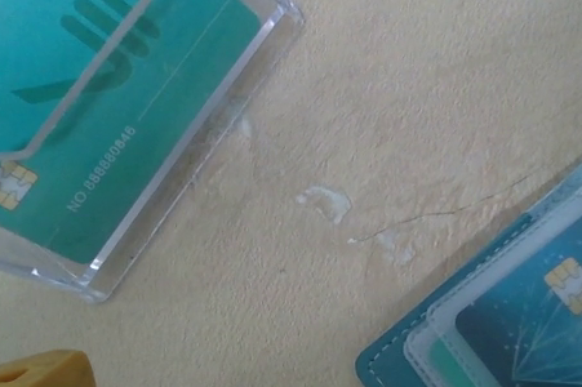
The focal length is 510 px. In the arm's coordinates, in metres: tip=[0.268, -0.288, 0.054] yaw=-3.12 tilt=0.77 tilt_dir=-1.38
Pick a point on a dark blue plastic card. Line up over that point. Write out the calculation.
Dark blue plastic card: pixel (572, 316)
Going straight down, the gripper lands at: (359, 359)
Gap right in the picture: about 0.049 m
Gap up in the picture: about 0.010 m
Picture right, in the arm's axes = (cos(yaw), sin(yaw)) = (cos(-3.12), sin(-3.12)) = (-1.000, -0.022)
Picture up, in the arm's axes = (-sin(yaw), cos(yaw)) = (0.022, -1.000)
Move = gap right * picture right + gap up * picture up = 0.049 * (-1.000, -0.022) + 0.010 * (0.022, -1.000) = (-0.049, -0.011) m
Goal = tip + move = (0.268, -0.288) + (-0.049, -0.011) = (0.219, -0.299) m
Length of the move = sqrt((-0.049)^2 + (-0.011)^2) = 0.050 m
Already lined up (within 0.02 m)? 0.050 >= 0.02, so no
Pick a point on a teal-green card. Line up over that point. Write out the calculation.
Teal-green card: pixel (96, 57)
Going straight down, the gripper lands at: (359, 359)
Gap right in the picture: about -0.063 m
Gap up in the picture: about 0.072 m
Picture right, in the arm's axes = (cos(yaw), sin(yaw)) = (cos(-3.12), sin(-3.12)) = (-1.000, -0.022)
Picture up, in the arm's axes = (-sin(yaw), cos(yaw)) = (0.022, -1.000)
Move = gap right * picture right + gap up * picture up = -0.063 * (-1.000, -0.022) + 0.072 * (0.022, -1.000) = (0.065, -0.071) m
Goal = tip + move = (0.268, -0.288) + (0.065, -0.071) = (0.333, -0.359) m
Length of the move = sqrt(0.065^2 + (-0.071)^2) = 0.096 m
Already lined up (within 0.02 m)? 0.096 >= 0.02, so no
